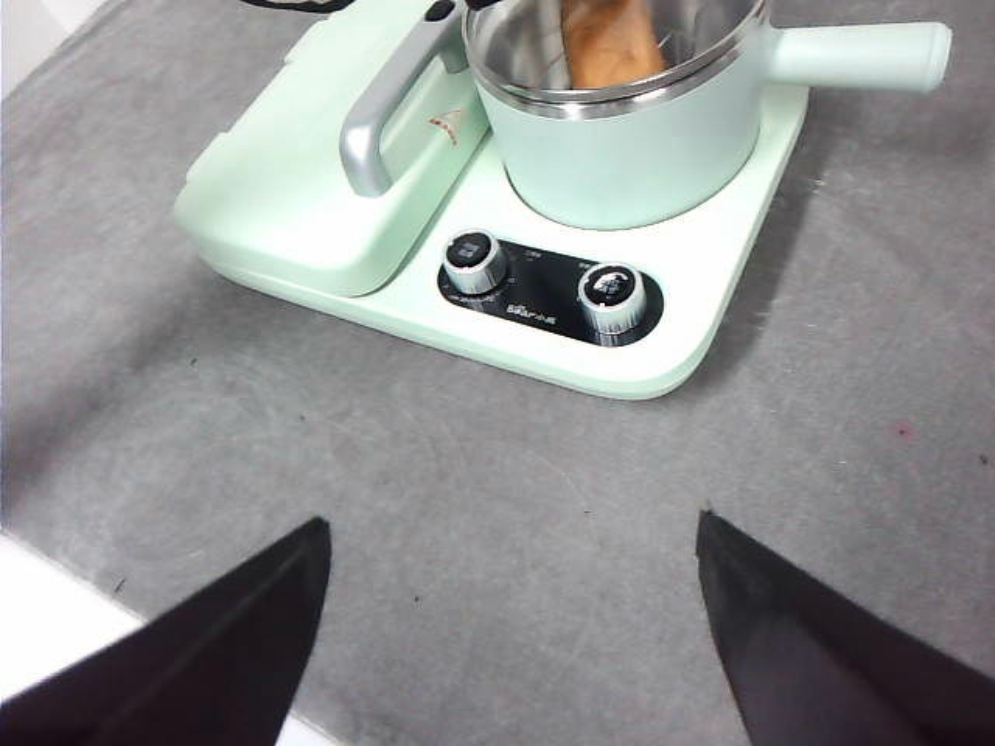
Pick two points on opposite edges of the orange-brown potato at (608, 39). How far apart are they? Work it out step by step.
Physical size ≈ 4.6 cm
Edges: (564, 47), (651, 32)
Size in pixels = √((651 - 564)² + (47 - 32)²) = 88 px
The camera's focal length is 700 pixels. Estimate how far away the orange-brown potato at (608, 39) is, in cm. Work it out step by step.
Depth = focal length × physical size / size in pixels = 700 × 4.6 / 88 = 36.6 cm
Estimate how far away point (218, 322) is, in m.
0.520
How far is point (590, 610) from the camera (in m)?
0.351
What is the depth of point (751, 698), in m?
0.099
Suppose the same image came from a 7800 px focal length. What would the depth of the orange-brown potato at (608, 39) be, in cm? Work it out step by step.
Depth = focal length × physical size / size in pixels = 7800 × 4.6 / 88 = 407.7 cm
